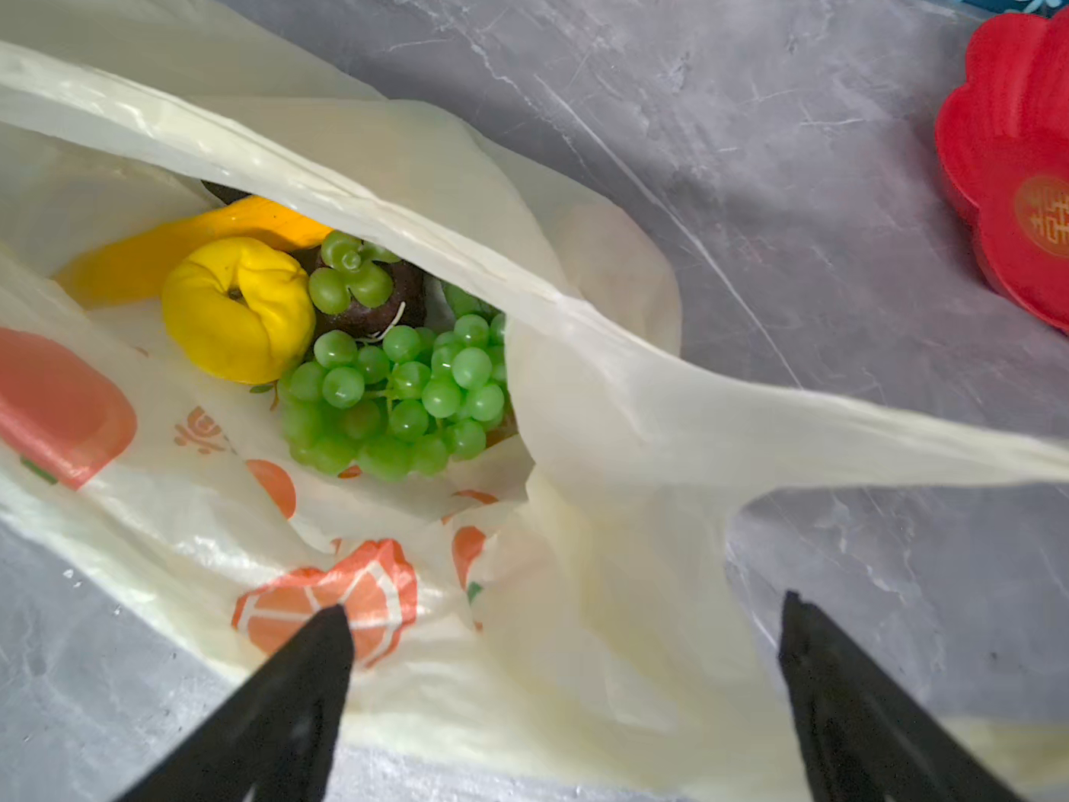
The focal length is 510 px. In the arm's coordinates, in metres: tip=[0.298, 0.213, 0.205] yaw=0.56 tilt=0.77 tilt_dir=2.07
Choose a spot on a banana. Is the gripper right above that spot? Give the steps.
Banana: at (149, 260)
Spot straight below the gripper: (537, 549)
Error right in the picture: about -0.192 m
Error up in the picture: about 0.129 m
Picture right, in the arm's axes = (cos(yaw), sin(yaw)) = (cos(0.56), sin(0.56)) = (0.847, 0.531)
Picture up, in the arm's axes = (-sin(yaw), cos(yaw)) = (-0.531, 0.847)
Move = error right * picture right + error up * picture up = -0.192 * (0.847, 0.531) + 0.129 * (-0.531, 0.847) = (-0.231, 0.007) m
New position = tip + move = (0.298, 0.213) + (-0.231, 0.007) = (0.067, 0.220) m
Length of the move = sqrt((-0.231)^2 + 0.007^2) = 0.231 m
Lined up (within 0.02 m)? 0.231 >= 0.02, so no
